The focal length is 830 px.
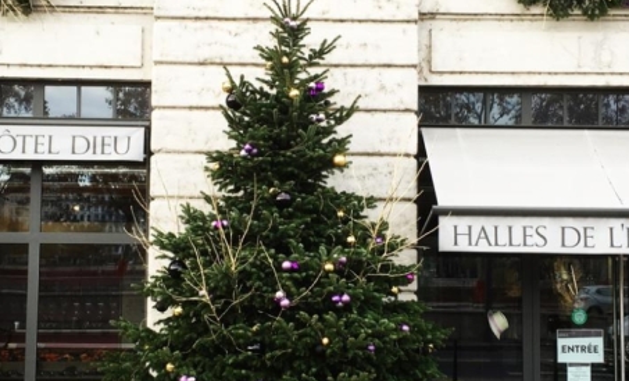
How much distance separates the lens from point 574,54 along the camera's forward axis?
7.37 meters

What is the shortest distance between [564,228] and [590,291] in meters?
1.38

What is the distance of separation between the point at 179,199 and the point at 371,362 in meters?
2.39

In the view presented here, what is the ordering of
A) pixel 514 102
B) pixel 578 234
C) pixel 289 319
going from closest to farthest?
1. pixel 289 319
2. pixel 578 234
3. pixel 514 102

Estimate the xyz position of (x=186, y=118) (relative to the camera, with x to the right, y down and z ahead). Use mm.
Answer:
(-1065, -596, 6911)

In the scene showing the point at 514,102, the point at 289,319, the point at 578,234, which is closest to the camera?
the point at 289,319

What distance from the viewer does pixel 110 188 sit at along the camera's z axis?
7.33m

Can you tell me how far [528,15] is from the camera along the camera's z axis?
7.37 meters

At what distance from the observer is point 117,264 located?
727cm

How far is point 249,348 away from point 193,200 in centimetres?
195

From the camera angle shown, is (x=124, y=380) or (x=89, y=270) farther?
(x=89, y=270)

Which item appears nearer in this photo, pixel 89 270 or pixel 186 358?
pixel 186 358

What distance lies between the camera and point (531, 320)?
7300 millimetres

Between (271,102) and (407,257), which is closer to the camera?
(271,102)

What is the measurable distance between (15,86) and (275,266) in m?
3.38

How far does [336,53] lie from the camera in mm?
6983

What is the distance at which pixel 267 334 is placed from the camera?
524 cm

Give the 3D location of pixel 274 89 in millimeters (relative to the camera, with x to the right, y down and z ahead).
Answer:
(-307, -766, 6318)

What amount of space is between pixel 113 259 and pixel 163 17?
2.14 m

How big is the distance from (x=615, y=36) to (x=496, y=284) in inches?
96.0

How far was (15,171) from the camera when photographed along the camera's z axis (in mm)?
7284

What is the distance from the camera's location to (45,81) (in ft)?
23.8

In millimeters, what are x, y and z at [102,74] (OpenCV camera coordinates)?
(-1836, -1001, 7161)
